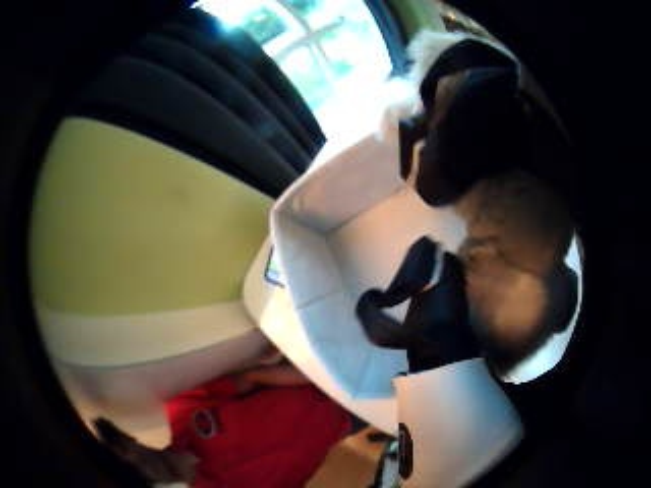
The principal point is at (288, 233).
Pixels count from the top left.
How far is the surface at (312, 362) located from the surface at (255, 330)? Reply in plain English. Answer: About 19.4 cm.
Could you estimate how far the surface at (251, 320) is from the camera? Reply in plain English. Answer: Close to 43.9 cm.
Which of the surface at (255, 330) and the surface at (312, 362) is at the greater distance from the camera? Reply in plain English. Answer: The surface at (255, 330) is further away.
